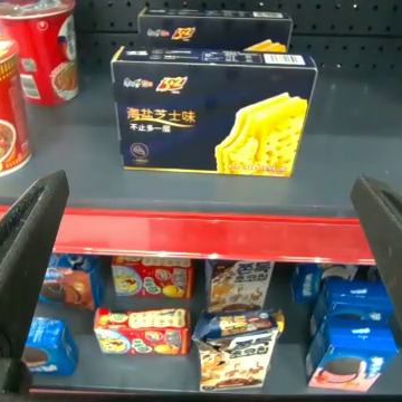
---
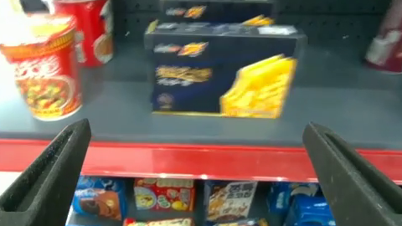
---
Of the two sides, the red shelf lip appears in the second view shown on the left.
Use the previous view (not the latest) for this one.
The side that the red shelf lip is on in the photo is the left.
